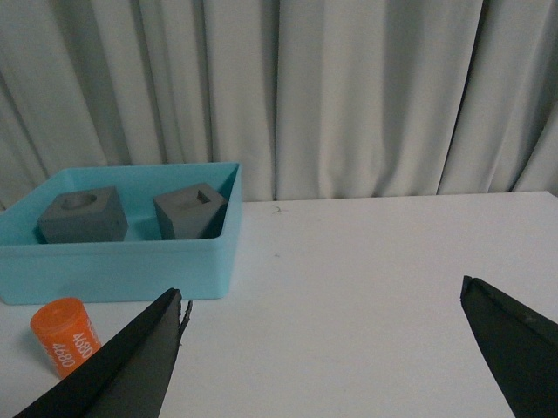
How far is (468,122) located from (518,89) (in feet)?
0.28

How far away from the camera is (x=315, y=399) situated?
0.34 m

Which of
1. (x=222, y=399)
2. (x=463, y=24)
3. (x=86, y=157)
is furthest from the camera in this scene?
(x=86, y=157)

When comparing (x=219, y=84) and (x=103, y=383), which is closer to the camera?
(x=103, y=383)

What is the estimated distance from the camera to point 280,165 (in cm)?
65.4

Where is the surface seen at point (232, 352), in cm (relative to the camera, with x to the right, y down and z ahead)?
(-5.4, 15.9, 39.4)

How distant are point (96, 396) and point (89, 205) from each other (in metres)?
0.52

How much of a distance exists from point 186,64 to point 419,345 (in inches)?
20.09

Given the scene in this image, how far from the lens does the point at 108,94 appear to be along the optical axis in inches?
22.88

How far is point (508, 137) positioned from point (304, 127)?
0.38 metres

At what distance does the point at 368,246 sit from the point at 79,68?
551 mm

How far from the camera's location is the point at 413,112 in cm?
58.8

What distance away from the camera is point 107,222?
519mm

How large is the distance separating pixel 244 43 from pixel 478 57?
0.36 metres

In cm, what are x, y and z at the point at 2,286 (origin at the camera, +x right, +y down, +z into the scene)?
(-35.6, 9.4, 44.2)

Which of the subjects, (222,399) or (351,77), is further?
(351,77)

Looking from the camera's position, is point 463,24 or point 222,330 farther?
point 463,24

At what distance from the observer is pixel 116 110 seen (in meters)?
0.60

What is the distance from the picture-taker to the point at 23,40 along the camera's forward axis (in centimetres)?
51.4

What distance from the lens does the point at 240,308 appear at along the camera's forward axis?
1.479ft

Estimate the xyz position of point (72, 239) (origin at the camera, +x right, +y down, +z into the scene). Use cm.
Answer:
(-30.9, 4.0, 51.5)

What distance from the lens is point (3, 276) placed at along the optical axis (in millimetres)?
431

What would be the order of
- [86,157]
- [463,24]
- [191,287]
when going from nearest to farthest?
1. [191,287]
2. [463,24]
3. [86,157]
